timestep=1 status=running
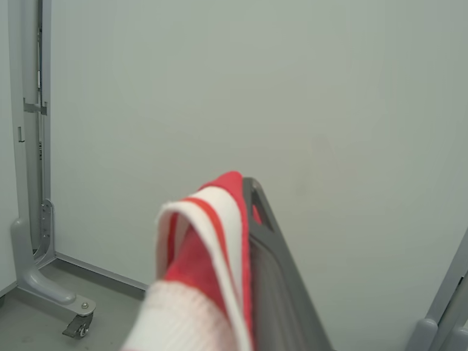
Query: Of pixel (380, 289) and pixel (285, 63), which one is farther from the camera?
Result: Probably pixel (380, 289).
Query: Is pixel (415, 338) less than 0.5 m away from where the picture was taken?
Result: no
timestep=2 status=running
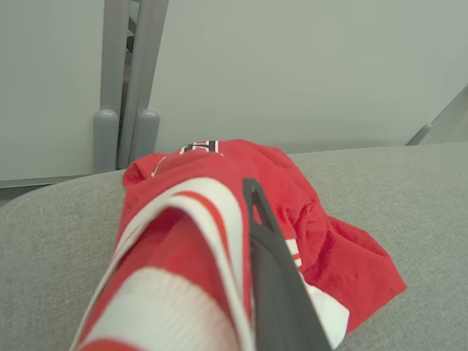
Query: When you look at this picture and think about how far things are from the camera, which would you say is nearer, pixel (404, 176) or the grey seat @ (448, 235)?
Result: The grey seat @ (448, 235) is the nearer one.
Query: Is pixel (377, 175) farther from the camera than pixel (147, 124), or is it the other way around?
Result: Pixel (147, 124), I'd say.
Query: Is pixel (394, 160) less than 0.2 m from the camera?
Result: no
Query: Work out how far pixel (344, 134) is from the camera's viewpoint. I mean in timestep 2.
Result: Somewhere near 0.841 m.
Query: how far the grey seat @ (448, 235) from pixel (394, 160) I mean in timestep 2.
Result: It's about 0.140 m.
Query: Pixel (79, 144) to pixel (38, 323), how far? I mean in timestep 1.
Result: About 0.450 m apart.
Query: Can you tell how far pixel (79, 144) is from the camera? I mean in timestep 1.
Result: I'd estimate 0.719 m.
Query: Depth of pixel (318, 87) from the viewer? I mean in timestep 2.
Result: Somewhere near 0.649 m.
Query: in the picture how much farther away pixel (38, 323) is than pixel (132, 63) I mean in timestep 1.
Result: It's 0.098 m farther away.
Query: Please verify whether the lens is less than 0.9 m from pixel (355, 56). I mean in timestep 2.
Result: yes
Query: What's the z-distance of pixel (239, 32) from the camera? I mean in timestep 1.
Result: Pixel (239, 32) sits about 0.549 m away.
